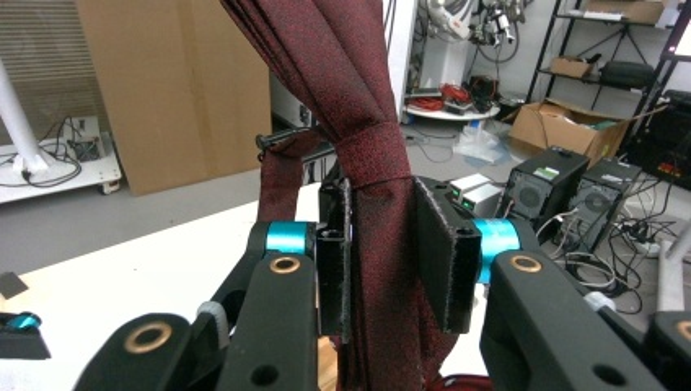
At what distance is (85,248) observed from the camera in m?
1.394

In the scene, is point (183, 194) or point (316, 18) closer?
point (316, 18)

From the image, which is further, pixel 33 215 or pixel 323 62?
pixel 33 215

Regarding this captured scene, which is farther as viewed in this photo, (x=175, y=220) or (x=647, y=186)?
(x=647, y=186)

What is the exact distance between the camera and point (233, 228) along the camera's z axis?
0.508 m

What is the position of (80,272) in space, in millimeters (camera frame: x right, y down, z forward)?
(-319, 95, 423)

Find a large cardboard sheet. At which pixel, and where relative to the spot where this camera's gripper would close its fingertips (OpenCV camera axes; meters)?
(175, 83), offset (-0.776, -0.505, 1.475)

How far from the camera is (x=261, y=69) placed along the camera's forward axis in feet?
5.822

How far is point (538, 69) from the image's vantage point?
2.595m

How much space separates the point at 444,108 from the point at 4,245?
263.4 cm

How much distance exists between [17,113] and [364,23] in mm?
2110

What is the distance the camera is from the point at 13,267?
128.5cm

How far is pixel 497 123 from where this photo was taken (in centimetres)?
290.2

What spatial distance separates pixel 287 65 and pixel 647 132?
110.43 inches

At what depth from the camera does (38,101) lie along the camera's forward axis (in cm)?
200.7

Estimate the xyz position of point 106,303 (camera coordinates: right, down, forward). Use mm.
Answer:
(-252, 116, 371)

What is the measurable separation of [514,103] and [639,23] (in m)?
0.852

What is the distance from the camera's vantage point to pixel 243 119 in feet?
6.051
